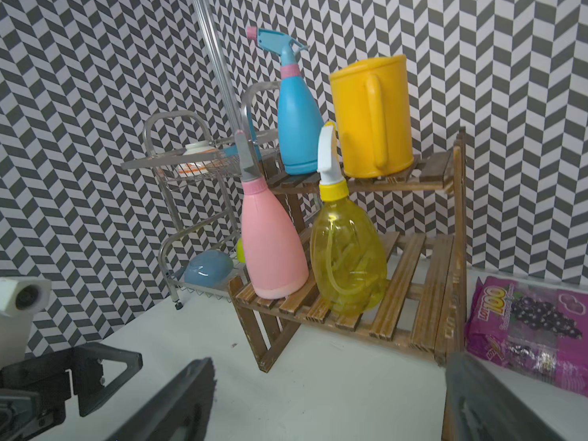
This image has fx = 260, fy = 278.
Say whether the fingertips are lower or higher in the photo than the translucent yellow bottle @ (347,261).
In the photo, the fingertips appear lower than the translucent yellow bottle @ (347,261).
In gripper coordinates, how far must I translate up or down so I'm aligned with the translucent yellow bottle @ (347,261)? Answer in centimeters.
It's 8.7 cm down in the gripper's frame.
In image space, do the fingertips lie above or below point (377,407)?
The fingertips appear above point (377,407) in the photo.
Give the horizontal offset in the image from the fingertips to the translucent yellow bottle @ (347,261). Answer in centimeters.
Maybe 3.5 cm to the right.
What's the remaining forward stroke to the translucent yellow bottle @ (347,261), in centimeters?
Estimated 17.9 cm.
